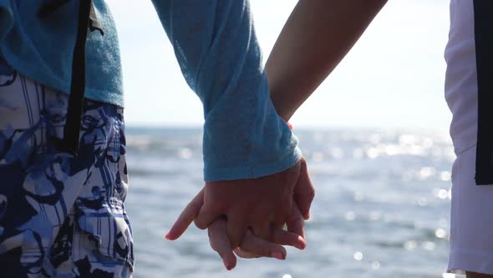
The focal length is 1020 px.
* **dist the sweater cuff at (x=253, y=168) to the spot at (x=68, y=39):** 0.241 metres
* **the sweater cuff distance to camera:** 1.079 metres
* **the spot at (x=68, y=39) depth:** 0.975 metres
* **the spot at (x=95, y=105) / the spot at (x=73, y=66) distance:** 0.055 metres
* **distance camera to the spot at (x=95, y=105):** 0.993 metres
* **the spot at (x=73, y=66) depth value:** 0.953 metres
